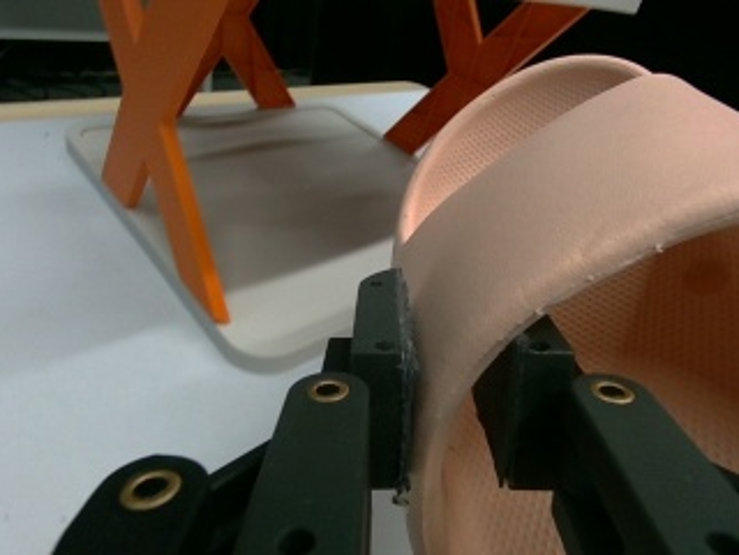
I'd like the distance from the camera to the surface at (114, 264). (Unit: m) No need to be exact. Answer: 0.27
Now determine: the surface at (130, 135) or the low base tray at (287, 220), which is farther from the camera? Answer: low base tray at (287, 220)
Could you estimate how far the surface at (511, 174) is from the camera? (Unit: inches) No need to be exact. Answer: 4
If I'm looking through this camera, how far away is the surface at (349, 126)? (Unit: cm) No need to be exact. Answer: 47
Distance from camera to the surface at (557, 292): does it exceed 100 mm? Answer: No
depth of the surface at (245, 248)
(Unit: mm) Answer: 289
